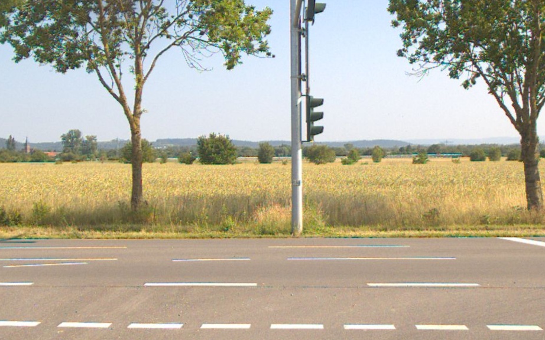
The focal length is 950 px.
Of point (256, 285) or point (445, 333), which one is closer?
point (445, 333)

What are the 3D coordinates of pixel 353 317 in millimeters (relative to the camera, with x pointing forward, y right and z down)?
(9747, 824, 1433)

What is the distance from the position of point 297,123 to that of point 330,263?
944 cm

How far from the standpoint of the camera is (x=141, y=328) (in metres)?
9.16

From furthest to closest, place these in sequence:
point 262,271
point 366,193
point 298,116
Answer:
1. point 366,193
2. point 298,116
3. point 262,271

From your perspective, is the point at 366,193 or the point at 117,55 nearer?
the point at 117,55

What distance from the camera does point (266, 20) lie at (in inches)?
1390

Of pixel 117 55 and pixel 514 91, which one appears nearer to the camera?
pixel 117 55

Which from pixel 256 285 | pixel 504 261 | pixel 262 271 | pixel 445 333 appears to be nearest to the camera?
pixel 445 333

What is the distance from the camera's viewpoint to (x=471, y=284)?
42.2 feet

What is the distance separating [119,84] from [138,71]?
969mm

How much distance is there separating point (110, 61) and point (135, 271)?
1898cm

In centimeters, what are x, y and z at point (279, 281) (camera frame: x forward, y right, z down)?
(1321, 10, 146)

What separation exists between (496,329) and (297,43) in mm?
16634

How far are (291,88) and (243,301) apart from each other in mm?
14557

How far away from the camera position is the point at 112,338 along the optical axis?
8.58 meters

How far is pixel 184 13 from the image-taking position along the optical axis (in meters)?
31.9

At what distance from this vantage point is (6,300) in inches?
433

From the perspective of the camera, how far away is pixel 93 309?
406 inches

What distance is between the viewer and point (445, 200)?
37231 mm

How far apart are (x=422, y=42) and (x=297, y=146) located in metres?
14.4

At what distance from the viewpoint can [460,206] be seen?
35949 mm

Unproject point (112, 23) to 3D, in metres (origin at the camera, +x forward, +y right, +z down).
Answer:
(36.69, -6.14, -5.35)
